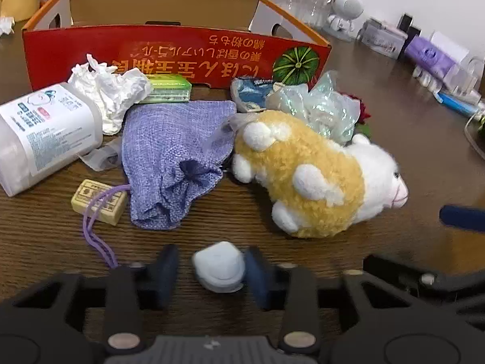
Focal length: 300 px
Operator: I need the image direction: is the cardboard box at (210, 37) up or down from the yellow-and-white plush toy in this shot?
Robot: Up
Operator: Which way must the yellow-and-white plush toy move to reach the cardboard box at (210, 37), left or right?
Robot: Left
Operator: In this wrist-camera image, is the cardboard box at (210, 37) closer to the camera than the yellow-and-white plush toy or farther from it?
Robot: Farther
